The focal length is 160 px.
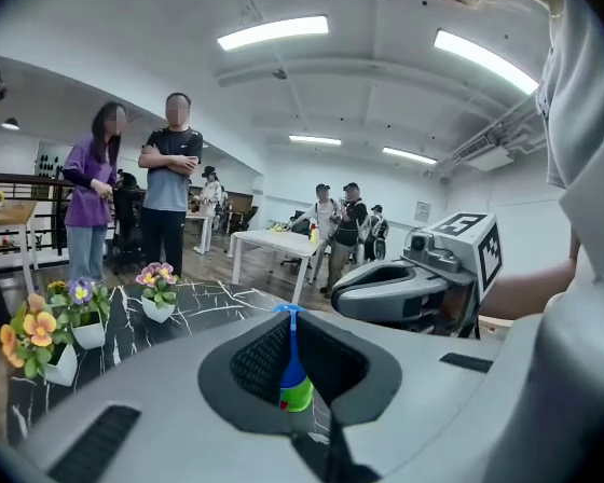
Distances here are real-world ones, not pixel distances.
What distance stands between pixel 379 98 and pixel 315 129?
1921 mm

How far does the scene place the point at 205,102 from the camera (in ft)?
7.005

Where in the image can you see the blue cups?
(292, 367)

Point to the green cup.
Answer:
(297, 395)

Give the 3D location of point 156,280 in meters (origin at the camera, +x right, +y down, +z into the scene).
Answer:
(-0.333, 0.096, 0.293)

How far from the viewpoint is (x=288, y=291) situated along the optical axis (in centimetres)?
226.9

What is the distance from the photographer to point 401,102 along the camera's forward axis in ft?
7.206

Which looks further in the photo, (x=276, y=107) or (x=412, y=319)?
(x=276, y=107)

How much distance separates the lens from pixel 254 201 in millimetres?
5005

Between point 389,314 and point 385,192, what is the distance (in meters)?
5.012

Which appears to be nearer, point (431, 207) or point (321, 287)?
point (321, 287)

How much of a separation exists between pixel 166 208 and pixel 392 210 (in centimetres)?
491.9

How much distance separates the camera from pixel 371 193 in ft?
14.360

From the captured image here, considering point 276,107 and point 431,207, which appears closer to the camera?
point 276,107

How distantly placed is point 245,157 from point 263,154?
0.904m

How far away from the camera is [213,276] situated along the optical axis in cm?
206.1

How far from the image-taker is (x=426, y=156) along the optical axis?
116.56 inches

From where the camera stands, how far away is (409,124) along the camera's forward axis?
271.2 centimetres

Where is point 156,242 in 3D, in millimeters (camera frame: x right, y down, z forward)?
(-1131, 18, 1006)
